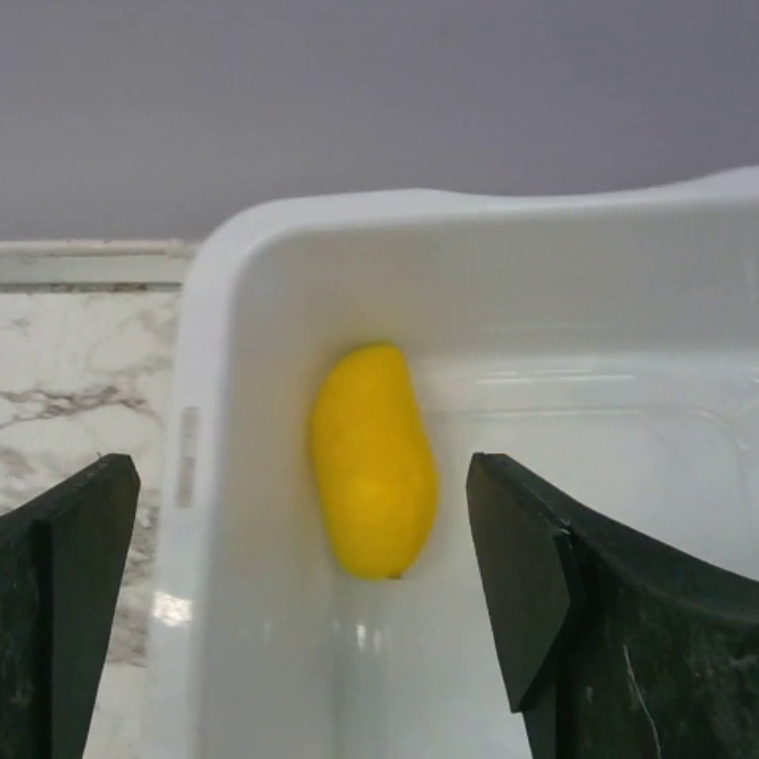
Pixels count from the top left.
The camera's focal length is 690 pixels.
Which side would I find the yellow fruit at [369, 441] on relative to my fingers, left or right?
Right.
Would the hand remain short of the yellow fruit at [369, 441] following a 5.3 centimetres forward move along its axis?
Yep.
